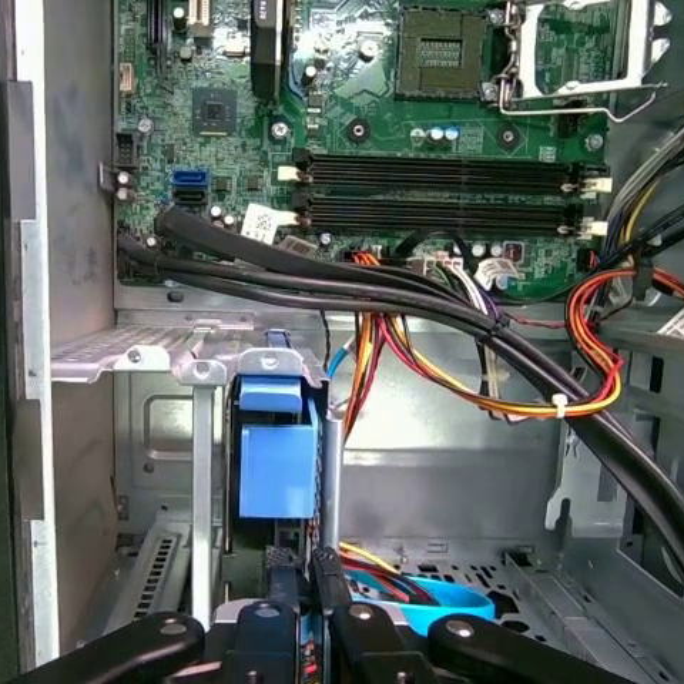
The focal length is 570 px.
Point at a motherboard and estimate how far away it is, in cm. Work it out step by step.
Pixel: (329, 128)
Edges: (116, 143), (603, 150)
Size in the image = √((603 - 116)² + (150 - 143)²) = 487 px
Real size ≈ 24.5 cm
Depth = focal length · real size / size in the image = 570 · 24.5 / 487 = 28.7 cm
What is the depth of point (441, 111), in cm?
28.1
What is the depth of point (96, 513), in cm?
26.9
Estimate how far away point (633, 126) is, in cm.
29.2
